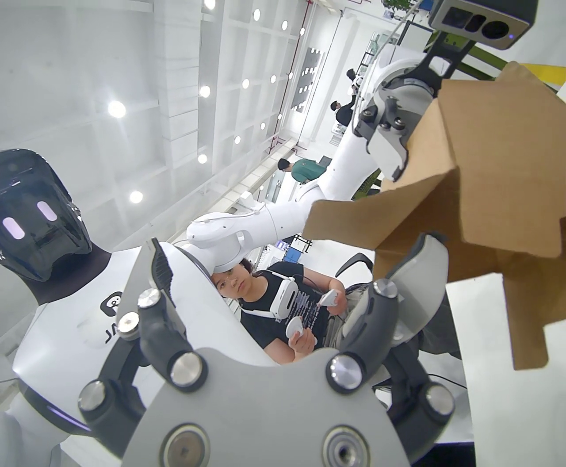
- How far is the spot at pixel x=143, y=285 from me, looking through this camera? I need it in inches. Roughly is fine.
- 3 inches from the camera.
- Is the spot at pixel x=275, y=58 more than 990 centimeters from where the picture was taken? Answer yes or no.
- No.
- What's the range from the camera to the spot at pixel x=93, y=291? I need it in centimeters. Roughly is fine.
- 28 centimeters or so.
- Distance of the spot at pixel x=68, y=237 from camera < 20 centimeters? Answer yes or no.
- No.
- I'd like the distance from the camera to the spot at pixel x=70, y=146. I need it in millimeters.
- Maybe 2784 millimeters.
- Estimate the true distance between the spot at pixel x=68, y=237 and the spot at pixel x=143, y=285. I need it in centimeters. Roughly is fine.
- About 41 centimeters apart.
